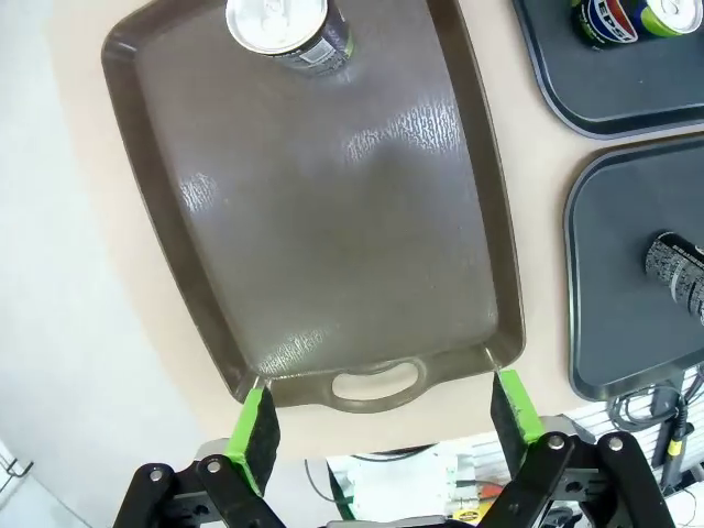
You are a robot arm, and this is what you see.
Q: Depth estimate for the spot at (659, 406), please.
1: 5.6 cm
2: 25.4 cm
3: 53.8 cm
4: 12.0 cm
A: 3
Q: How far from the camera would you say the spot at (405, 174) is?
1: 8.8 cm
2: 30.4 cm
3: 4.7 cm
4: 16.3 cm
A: 2
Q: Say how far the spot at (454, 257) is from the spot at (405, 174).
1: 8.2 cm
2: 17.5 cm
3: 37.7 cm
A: 1
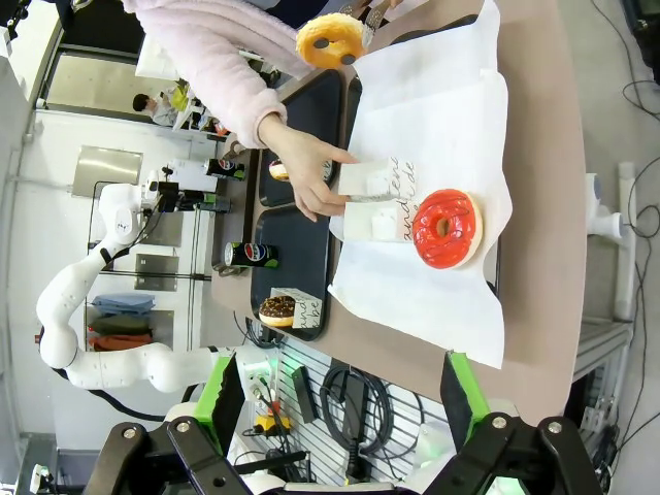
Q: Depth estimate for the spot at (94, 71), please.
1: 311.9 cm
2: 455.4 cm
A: 1
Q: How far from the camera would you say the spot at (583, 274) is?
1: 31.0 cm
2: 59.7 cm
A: 1
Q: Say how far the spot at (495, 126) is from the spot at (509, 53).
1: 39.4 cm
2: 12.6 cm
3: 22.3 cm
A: 2
